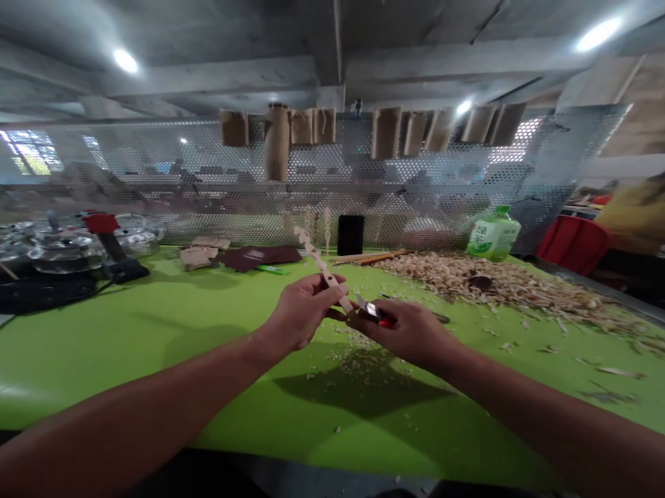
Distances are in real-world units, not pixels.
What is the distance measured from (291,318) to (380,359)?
17.2 centimetres

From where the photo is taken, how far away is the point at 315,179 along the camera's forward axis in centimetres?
535.9

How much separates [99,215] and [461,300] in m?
0.822

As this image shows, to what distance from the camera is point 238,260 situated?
634 mm

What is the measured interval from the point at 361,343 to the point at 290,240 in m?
0.551

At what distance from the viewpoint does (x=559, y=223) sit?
4.594 feet

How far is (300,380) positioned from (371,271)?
0.396 meters

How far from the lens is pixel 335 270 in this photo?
62.2 cm

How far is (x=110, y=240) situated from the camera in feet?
1.553

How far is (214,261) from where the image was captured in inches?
24.35

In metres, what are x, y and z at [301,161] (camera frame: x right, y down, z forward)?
(-0.793, -2.940, 5.593)

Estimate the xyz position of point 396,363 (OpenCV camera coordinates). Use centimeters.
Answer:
(8.8, 21.2, 31.1)

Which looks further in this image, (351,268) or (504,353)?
(351,268)

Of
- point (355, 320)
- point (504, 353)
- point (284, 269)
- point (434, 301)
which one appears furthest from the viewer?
point (284, 269)

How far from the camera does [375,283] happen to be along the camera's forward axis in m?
0.539

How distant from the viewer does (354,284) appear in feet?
1.747

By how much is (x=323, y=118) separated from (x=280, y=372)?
0.710 meters

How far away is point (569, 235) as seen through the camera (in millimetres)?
1349

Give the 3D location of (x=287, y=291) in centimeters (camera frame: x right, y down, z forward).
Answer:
(-5.8, 7.4, 28.0)

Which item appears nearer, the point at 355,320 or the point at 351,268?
the point at 355,320

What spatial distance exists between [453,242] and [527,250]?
0.216 meters

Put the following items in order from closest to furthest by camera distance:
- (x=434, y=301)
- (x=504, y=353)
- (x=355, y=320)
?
(x=355, y=320), (x=504, y=353), (x=434, y=301)
